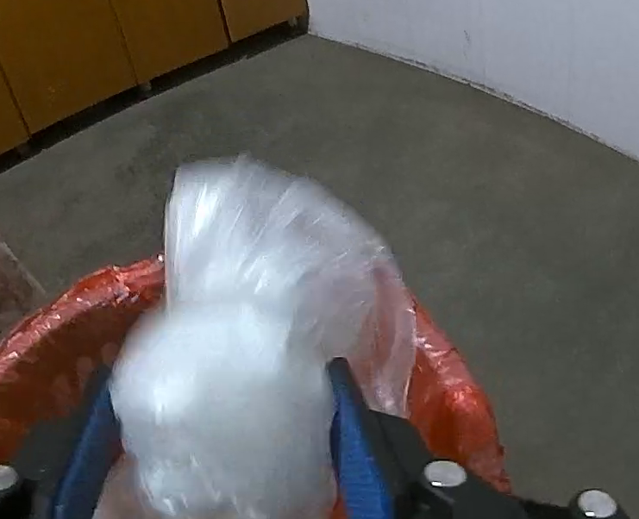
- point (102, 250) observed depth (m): 1.155
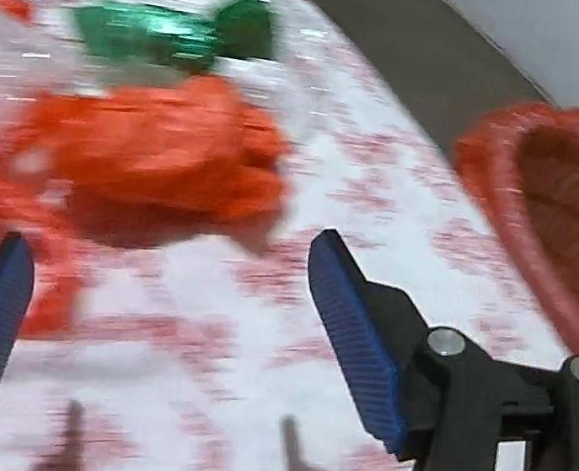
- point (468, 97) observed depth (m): 1.441
